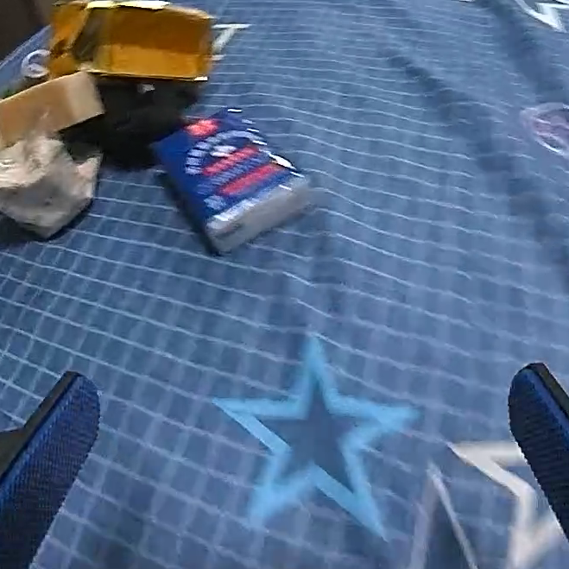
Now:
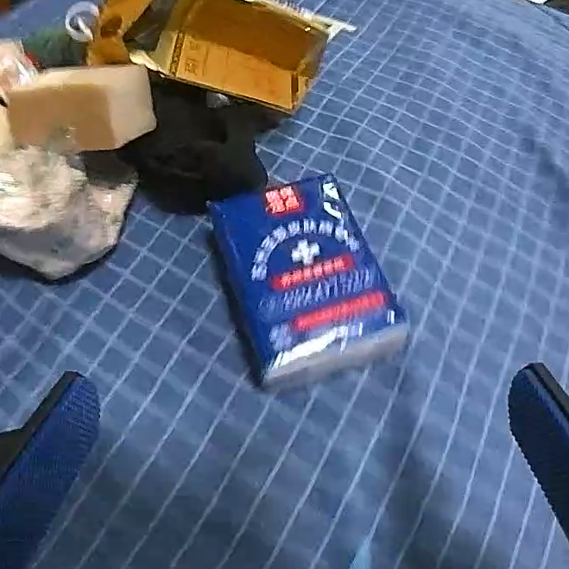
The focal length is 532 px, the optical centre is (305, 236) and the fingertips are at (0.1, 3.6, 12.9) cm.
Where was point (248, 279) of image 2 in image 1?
[185, 176]
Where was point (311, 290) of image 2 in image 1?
[232, 170]
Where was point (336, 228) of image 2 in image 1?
[243, 132]
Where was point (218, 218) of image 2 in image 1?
[161, 154]
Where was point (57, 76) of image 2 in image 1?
[26, 90]
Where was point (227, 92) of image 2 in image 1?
[152, 77]
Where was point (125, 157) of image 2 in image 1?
[89, 140]
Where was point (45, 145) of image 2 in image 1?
[27, 133]
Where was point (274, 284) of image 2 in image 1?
[204, 174]
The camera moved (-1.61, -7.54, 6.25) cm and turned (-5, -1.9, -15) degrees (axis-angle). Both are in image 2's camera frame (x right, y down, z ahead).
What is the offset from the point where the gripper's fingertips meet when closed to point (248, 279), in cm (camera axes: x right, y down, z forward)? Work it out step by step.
In image 1: (185, 176)
Lens distortion: small
Without the rotation = (185, 176) rotated by (5, 1.9, 15) degrees = (227, 102)
Shift in y = 102 - 279 = -177 px
Pixels from centre = 102 - 236 = -134 px
Depth = (focal length * move down - pixels from centre * move ahead) / shift = (532 * (-7.54) - (-134) * 6.25) / (-177) = (-4011.28 - (-837.5)) / (-177) = -3173.78 / (-177) = 17.9 cm
Right of the camera = (x - centre x) * depth / focal length = (248 - 305) * 17.9 / 532 = -1.9 cm
Down from the camera = (y - centre y) * depth / focal length = (279 - 236) * 17.9 / 532 = 1.4 cm
From the fingertips = (right, down, depth) - fingertips = (-1.9, 1.4, 17.9) - (0.1, 3.6, 12.9) = (-2.0, -2.2, 5.0) cm
Between the fingers? no
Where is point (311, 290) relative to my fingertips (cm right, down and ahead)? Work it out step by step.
In image 1: (232, 170)
Lens distortion: small
Without the rotation = (232, 170) rotated by (5, 1.9, 15) degrees = (275, 108)
Shift in y = 108 - 290 = -182 px
Pixels from centre = 108 - 236 = -128 px
Depth = (focal length * move down - pixels from centre * move ahead) / shift = (532 * (-7.54) - (-128) * 6.25) / (-182) = (-4011.28 - (-800)) / (-182) = -3211.28 / (-182) = 17.6 cm
Right of the camera = (x - centre x) * depth / focal length = (311 - 305) * 17.6 / 532 = 0.2 cm
Down from the camera = (y - centre y) * depth / focal length = (290 - 236) * 17.6 / 532 = 1.8 cm
From the fingertips = (right, down, depth) - fingertips = (0.2, 1.8, 17.6) - (0.1, 3.6, 12.9) = (0.1, -1.8, 4.7) cm
Between the fingers? no
